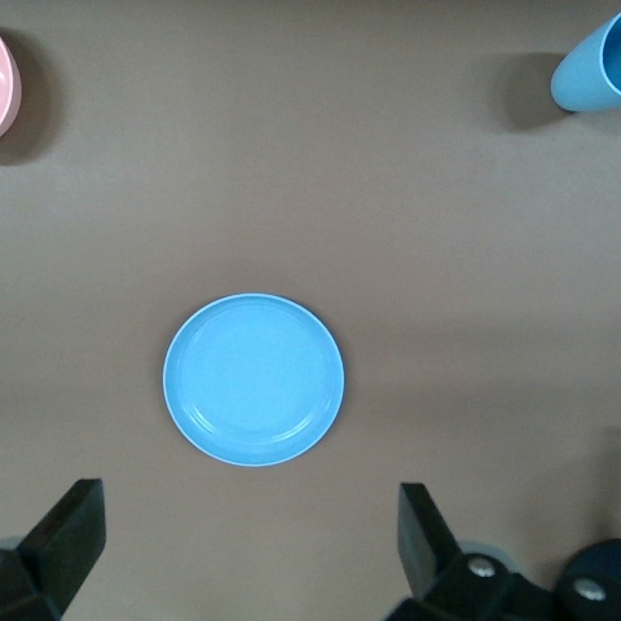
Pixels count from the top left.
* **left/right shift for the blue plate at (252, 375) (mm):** 26 left
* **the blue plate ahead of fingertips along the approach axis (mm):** 400
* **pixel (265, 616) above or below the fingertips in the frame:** below
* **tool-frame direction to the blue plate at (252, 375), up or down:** down
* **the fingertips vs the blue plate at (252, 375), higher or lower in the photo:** lower
